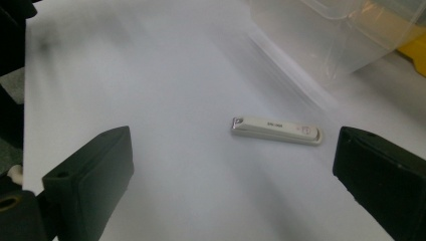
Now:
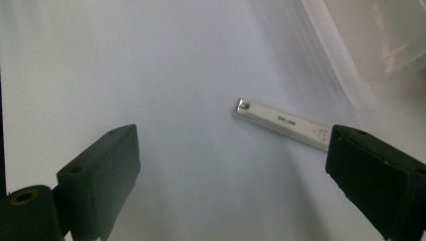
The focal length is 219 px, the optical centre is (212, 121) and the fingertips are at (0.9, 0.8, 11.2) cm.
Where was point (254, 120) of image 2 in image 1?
[249, 130]
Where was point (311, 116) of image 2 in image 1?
[292, 120]
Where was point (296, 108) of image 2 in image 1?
[278, 117]
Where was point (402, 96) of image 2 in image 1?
[354, 96]
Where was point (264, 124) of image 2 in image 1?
[257, 131]
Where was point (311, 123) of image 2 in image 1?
[295, 123]
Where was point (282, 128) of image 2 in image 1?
[272, 131]
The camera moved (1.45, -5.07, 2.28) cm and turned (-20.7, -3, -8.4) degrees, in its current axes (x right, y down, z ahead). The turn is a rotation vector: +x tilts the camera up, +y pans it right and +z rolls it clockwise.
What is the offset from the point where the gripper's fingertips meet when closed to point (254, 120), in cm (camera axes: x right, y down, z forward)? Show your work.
In image 1: (249, 130)
Lens distortion: small
Corrected for the turn = (249, 130) rotated by (20.7, 3, 8.4) degrees = (267, 55)
Parallax in y = 55 - 120 = -65 px
Pixels from centre = 55 - 121 = -66 px
Depth = (focal length · move down - pixels from centre · move ahead) / parallax = (219 · (-5.07) - (-66) · 2.28) / (-65) = (-1110.33 - (-150.48)) / (-65) = -959.85 / (-65) = 14.8 cm
Right of the camera = (x - centre x) · depth / focal length = (254 - 212) · 14.8 / 219 = 2.8 cm
Down from the camera = (y - centre y) · depth / focal length = (120 - 121) · 14.8 / 219 = -0.1 cm
From the fingertips = (right, down, depth) - fingertips = (2.8, -0.1, 14.8) - (0.9, 0.8, 11.2) = (1.9, -0.9, 3.6) cm
Would closing now pinch that exact spot? no
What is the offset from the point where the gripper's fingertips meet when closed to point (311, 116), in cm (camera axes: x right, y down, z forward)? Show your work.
In image 1: (292, 120)
Lens distortion: small
Corrected for the turn = (292, 120) rotated by (20.7, 3, 8.4) degrees = (316, 51)
Parallax in y = 51 - 116 = -65 px
Pixels from centre = 51 - 121 = -70 px
Depth = (focal length · move down - pixels from centre · move ahead) / parallax = (219 · (-5.07) - (-70) · 2.28) / (-65) = (-1110.33 - (-159.6)) / (-65) = -950.73 / (-65) = 14.6 cm
Right of the camera = (x - centre x) · depth / focal length = (311 - 212) · 14.6 / 219 = 6.6 cm
Down from the camera = (y - centre y) · depth / focal length = (116 - 121) · 14.6 / 219 = -0.3 cm
From the fingertips = (right, down, depth) - fingertips = (6.6, -0.3, 14.6) - (0.9, 0.8, 11.2) = (5.7, -1.1, 3.4) cm
Would closing now pinch that exact spot? no
